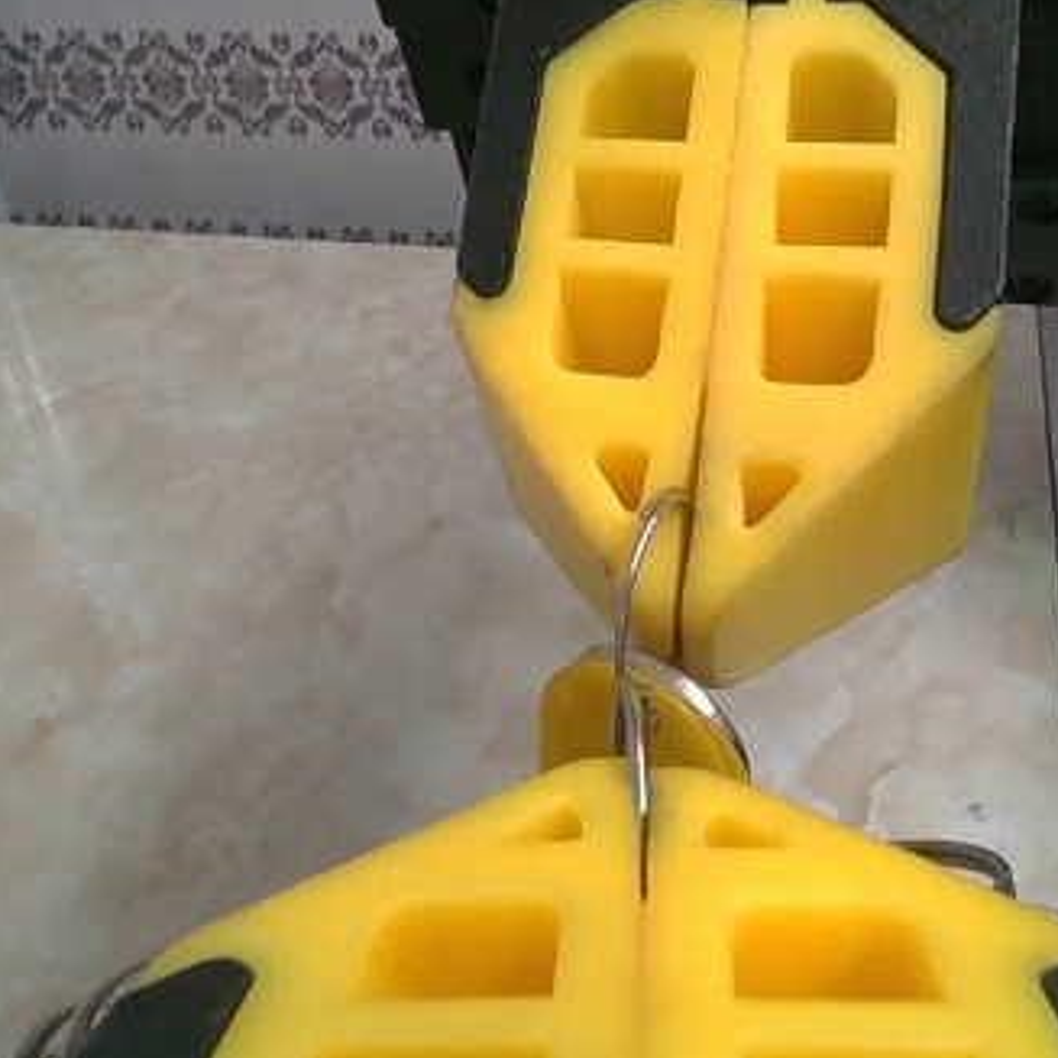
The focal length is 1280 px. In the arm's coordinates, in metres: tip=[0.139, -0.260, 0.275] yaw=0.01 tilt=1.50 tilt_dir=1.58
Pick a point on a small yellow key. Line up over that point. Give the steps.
Small yellow key: pixel (584, 713)
Going straight down, the gripper lands: below the picture
Gap right in the picture ≈ -0.006 m
Gap up in the picture ≈ 0.019 m
Picture right, in the arm's axes = (cos(yaw), sin(yaw)) = (cos(0.01), sin(0.01)) = (1.000, 0.010)
Picture up, in the arm's axes = (-sin(yaw), cos(yaw)) = (-0.010, 1.000)
Move = gap right × picture right + gap up × picture up = -0.006 × (1.000, 0.010) + 0.019 × (-0.010, 1.000) = (-0.006, 0.019) m
Target = tip + move = (0.139, -0.260) + (-0.006, 0.019) = (0.133, -0.241) m
Distance to move = √((-0.006)² + 0.019²) = 0.01992 m
Lined up to begin with (within 0.02 m)? 0.01992 < 0.02, so yes
